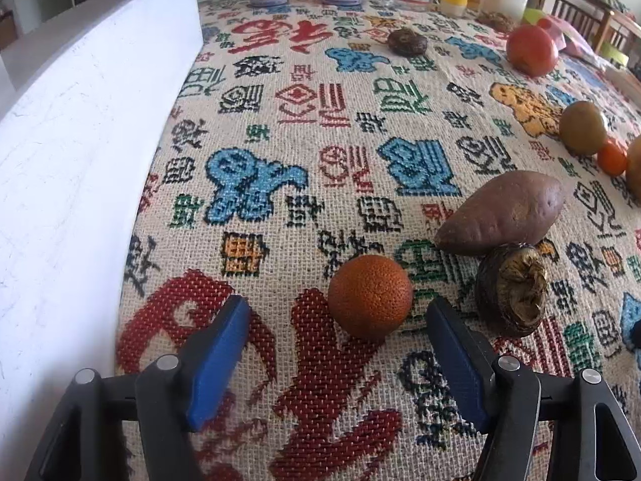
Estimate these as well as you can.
Someone told to hand over the right one of the small orange at (369,294) and the red fruit at (533,53), as seen in this photo, gives the small orange at (369,294). Was that wrong? Yes.
For the red fruit at (533,53) to be kept by the crop, which half of the frame should be trimmed off, left or right? Left.
